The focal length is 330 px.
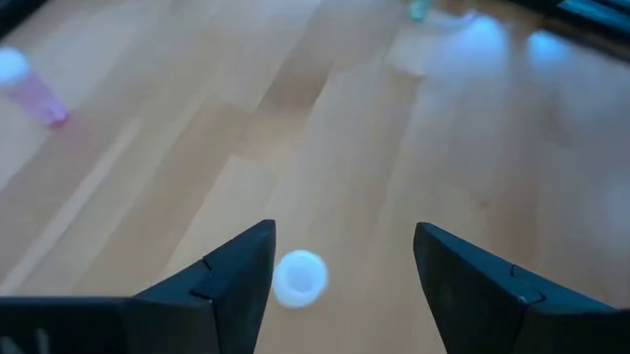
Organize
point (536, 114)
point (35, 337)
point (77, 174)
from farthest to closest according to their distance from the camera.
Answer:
point (536, 114)
point (77, 174)
point (35, 337)

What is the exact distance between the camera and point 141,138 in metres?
0.28

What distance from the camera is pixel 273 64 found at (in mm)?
338

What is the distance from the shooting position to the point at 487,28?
404 mm

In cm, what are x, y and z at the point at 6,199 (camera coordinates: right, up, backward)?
(-23.6, -1.7, -24.9)

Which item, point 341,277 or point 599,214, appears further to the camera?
point 599,214

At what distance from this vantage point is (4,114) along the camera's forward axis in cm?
27.7

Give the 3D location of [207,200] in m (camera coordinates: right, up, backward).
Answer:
(-0.089, -0.019, -0.269)

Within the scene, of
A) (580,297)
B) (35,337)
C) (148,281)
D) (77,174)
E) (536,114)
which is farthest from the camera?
(536,114)

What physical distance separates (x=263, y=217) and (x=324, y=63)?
180 millimetres

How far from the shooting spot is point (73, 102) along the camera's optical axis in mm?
290

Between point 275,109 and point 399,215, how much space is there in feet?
0.50

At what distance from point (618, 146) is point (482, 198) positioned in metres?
0.19

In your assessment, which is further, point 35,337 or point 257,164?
point 257,164

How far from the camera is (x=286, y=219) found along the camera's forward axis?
27.1 cm

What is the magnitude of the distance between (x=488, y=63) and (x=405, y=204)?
21.8 cm

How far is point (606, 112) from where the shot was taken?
0.37 meters

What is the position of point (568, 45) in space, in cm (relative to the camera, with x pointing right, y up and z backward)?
(32.3, 16.7, -41.1)

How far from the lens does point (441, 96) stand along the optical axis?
1.146ft

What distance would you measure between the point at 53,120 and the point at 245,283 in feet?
0.96

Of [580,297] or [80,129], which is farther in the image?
[80,129]

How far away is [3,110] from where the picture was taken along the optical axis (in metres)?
0.28

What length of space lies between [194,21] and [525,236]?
0.39 meters
